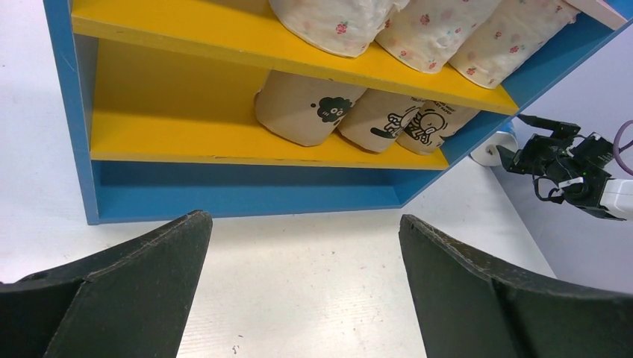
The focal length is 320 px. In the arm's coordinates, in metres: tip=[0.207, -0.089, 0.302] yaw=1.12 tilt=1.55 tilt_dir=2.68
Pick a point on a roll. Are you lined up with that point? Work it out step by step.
Roll: at (524, 22)
Where the gripper would land if it went straight down: (197, 344)
Gap right in the picture ≈ 0.222 m
Gap up in the picture ≈ 0.274 m
Picture right, in the arm's axes = (cos(yaw), sin(yaw)) = (cos(1.12), sin(1.12)) = (0.436, 0.900)
Picture up, in the arm's axes = (-sin(yaw), cos(yaw)) = (-0.900, 0.436)
Move = gap right · picture right + gap up · picture up = 0.222 · (0.436, 0.900) + 0.274 · (-0.900, 0.436) = (-0.150, 0.319) m
New position = tip + move = (0.207, -0.089) + (-0.150, 0.319) = (0.057, 0.230) m
Distance to move = √((-0.150)² + 0.319²) = 0.353 m
Lined up (within 0.02 m)? 0.353 ≥ 0.02, so no
